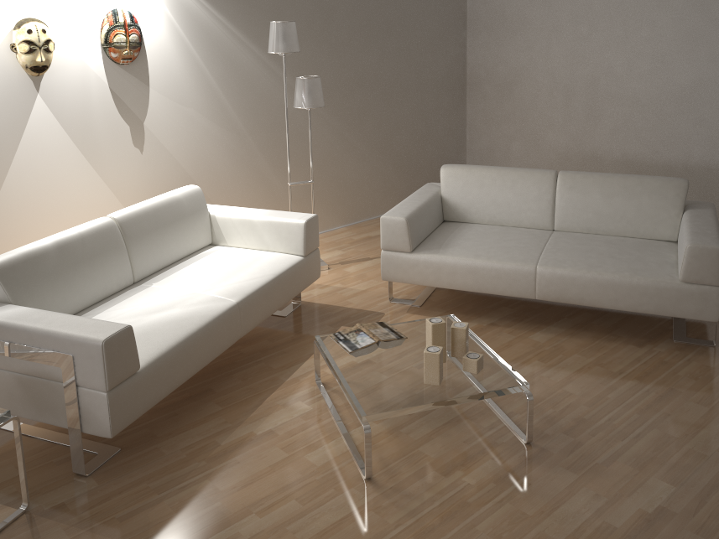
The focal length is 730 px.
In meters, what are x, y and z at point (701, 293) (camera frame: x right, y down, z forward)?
(1.67, 0.12, 3.62)

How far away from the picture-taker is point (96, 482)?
2.93m

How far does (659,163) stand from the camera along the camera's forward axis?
17.9 feet

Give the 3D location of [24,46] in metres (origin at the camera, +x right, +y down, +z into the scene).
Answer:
(-1.84, -1.21, 3.91)

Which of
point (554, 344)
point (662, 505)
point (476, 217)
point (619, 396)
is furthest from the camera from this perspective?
point (476, 217)

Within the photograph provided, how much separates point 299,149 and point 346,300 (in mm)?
1490

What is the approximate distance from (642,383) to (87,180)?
3282mm

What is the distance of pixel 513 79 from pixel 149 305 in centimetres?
400

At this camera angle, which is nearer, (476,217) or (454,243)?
(454,243)

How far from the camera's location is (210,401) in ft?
11.3

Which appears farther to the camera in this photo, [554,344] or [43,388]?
[554,344]

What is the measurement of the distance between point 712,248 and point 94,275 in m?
2.94

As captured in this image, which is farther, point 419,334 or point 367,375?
point 419,334

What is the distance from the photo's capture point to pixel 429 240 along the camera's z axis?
431cm

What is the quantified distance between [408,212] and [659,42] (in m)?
2.53

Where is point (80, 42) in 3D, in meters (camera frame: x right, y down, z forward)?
(-1.64, -1.33, 4.20)

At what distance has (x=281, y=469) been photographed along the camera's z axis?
2978 mm

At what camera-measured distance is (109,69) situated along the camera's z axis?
4.35 metres

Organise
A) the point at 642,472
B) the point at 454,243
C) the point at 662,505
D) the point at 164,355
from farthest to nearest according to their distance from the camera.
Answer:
the point at 454,243, the point at 164,355, the point at 642,472, the point at 662,505

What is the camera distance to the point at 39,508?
2806 mm

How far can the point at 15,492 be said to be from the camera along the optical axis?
289 centimetres

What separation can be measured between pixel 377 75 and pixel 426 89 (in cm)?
61

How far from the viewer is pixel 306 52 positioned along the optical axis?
5.29 metres
